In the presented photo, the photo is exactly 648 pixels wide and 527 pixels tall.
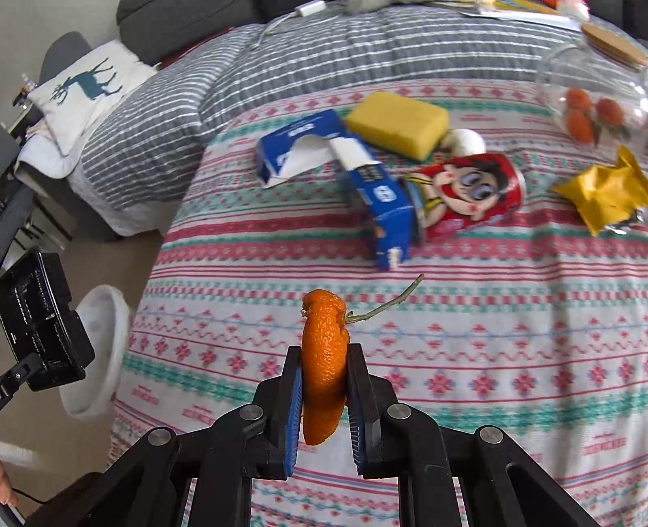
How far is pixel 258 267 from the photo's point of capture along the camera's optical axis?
0.779 ft

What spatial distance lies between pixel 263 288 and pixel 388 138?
17.3 cm

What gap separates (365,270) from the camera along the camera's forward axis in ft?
0.681

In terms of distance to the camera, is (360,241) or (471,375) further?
(360,241)

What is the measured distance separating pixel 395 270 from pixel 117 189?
716 mm

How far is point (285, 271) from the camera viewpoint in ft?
0.747

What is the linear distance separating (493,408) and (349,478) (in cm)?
9.7

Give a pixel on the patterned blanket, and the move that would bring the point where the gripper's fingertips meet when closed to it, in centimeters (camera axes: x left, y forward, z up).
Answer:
[506, 365], offset (-11.3, 1.5, -2.3)

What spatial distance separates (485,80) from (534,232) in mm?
247

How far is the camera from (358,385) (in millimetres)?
85

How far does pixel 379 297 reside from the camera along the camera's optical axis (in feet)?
0.638

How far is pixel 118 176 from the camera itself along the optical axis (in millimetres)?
527

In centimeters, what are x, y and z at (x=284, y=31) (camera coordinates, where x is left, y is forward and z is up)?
(8.0, 42.2, 48.6)

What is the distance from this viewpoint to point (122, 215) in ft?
2.171

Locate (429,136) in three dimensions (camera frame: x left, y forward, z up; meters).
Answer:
(-0.094, 0.221, 0.119)

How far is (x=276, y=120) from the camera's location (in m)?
0.338

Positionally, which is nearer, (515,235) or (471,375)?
(471,375)

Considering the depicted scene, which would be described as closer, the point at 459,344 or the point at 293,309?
the point at 459,344
